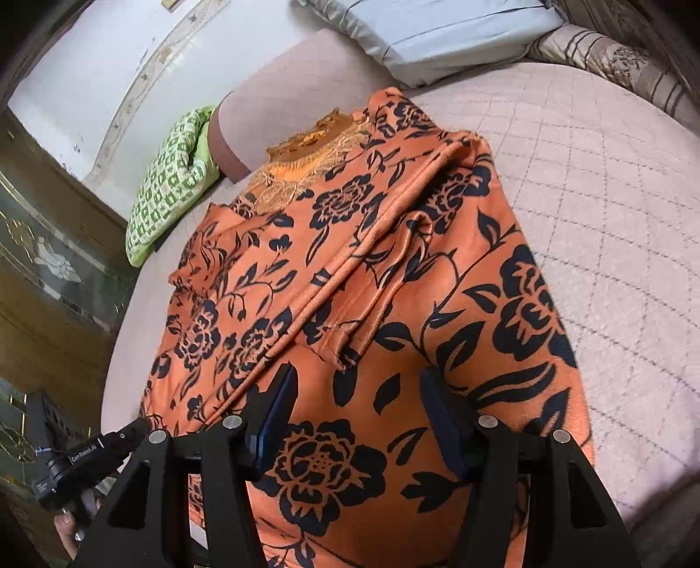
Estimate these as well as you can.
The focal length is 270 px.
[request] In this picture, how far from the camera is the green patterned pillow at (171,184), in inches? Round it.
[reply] 24 inches
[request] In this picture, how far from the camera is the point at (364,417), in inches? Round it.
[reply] 5 inches
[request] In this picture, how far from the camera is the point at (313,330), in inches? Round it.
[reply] 7 inches
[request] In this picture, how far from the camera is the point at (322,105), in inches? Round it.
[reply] 19 inches
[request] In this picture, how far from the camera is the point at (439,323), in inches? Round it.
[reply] 5 inches
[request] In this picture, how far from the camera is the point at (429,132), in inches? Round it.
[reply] 8 inches
